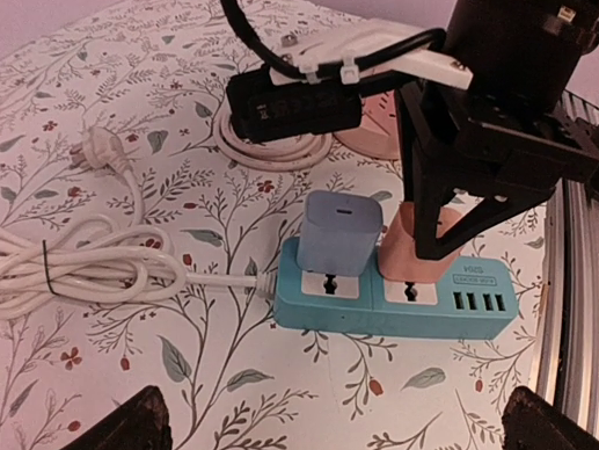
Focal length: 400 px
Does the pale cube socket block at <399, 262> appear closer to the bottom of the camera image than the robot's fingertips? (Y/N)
N.
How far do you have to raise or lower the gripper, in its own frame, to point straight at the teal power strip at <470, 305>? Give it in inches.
Down 2.5 in.
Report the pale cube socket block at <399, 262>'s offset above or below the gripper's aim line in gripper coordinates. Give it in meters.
Down 0.033 m.
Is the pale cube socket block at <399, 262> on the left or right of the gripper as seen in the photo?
Right.
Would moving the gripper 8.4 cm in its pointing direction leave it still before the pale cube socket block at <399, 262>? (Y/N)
Y.
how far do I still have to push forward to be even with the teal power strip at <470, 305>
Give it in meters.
About 0.127 m.
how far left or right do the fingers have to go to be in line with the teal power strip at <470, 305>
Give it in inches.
Right 3.4 in.
